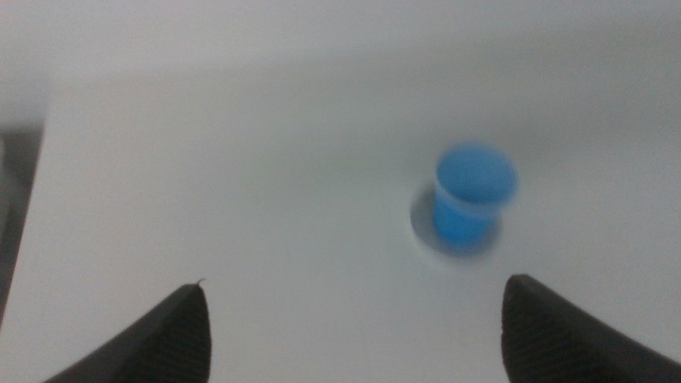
Along the camera's viewing axis, the mat at (422, 217) is 47.6 cm out.
The spot at pixel (25, 359) appears at a camera distance of 40.2 cm.
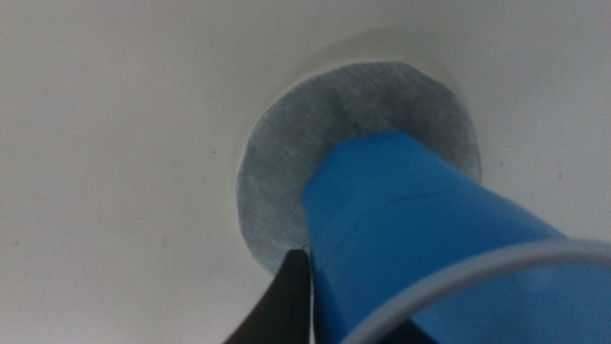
Along the camera's viewing axis, the mat at (285, 152) is 15.3 cm out.
The spot at pixel (426, 300) appears at a camera distance of 15.3 cm.
